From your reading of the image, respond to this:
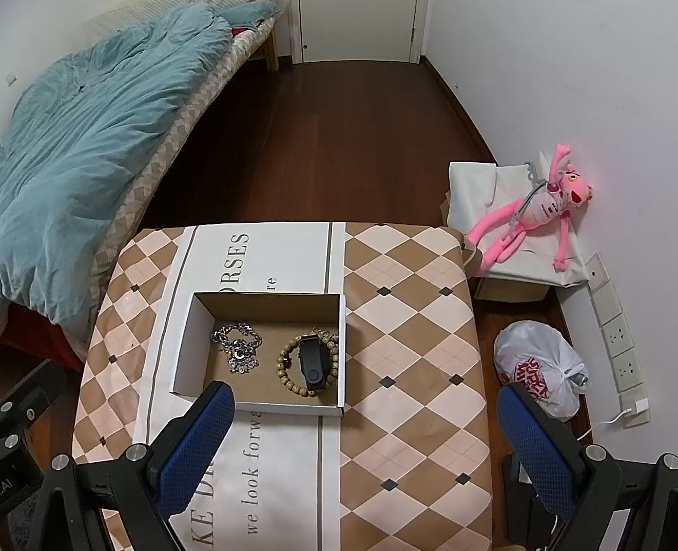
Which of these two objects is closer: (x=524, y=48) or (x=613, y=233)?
(x=613, y=233)

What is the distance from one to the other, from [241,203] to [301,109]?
2.484 ft

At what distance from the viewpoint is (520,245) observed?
0.769 meters

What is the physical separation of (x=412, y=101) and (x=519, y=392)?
74.24 inches

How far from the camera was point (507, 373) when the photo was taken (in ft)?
2.224

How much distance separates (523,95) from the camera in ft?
2.774

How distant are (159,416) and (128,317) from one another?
16.6 cm

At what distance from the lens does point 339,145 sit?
1.350 metres

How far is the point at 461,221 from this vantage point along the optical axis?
840 mm

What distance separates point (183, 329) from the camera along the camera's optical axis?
31.7 centimetres

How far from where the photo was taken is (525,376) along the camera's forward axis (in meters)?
0.606

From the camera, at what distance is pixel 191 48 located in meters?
0.804

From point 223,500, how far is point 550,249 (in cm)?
92.6

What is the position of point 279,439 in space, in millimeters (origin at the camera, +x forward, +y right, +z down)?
(318, -70, 183)

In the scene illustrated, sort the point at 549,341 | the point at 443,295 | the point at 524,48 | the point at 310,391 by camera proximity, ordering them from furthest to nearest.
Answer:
1. the point at 524,48
2. the point at 549,341
3. the point at 443,295
4. the point at 310,391

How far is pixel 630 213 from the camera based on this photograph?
0.476 m

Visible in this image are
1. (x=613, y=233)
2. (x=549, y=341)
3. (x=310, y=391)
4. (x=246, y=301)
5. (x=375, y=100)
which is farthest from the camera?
(x=375, y=100)

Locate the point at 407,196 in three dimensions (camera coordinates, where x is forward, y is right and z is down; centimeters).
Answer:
(116.7, 25.7, -30.2)

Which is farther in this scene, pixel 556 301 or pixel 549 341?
pixel 556 301

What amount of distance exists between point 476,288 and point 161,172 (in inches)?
34.11

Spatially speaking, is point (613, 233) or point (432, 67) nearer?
point (613, 233)

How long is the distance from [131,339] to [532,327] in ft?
2.920

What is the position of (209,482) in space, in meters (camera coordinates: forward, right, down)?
(0.288, -0.156, 0.235)
